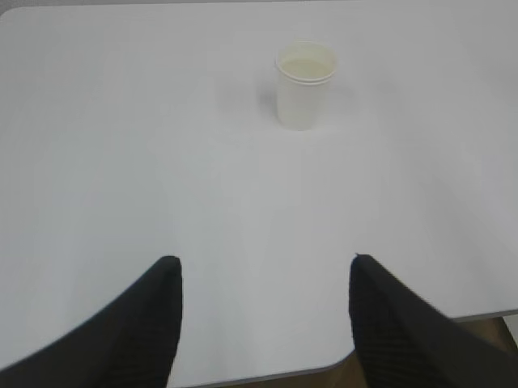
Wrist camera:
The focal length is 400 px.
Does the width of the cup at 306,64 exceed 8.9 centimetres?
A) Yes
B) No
B
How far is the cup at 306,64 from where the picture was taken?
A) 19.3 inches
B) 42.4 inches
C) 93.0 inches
A
